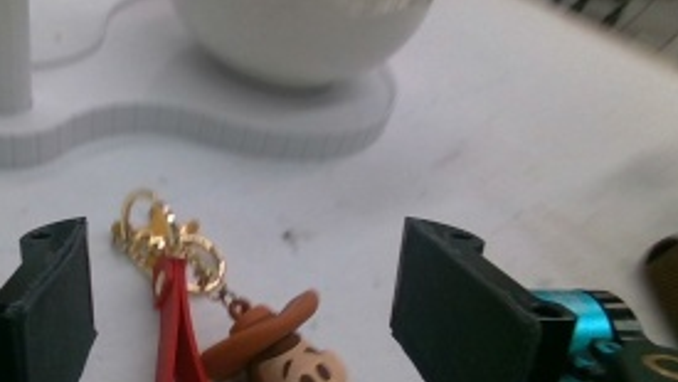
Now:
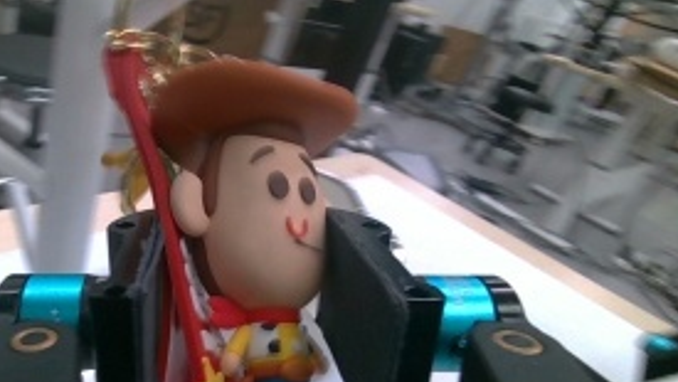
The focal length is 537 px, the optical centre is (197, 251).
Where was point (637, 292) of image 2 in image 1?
out of view
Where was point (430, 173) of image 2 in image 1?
hidden
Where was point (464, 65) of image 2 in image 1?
out of view
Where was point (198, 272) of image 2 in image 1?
moved
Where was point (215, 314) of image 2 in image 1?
moved
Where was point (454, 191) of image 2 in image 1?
hidden
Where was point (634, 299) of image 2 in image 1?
out of view
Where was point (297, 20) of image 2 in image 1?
out of view
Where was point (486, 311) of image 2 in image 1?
on the gripper
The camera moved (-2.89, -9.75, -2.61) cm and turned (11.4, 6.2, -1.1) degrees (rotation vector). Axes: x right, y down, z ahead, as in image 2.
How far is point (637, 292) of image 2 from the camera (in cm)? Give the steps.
Match in image 1: out of view, so can't triangulate
Depth by eye: about 234.1 cm
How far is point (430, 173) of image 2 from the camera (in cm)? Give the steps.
Match in image 1: hidden, so can't triangulate
Depth by eye: about 208.1 cm
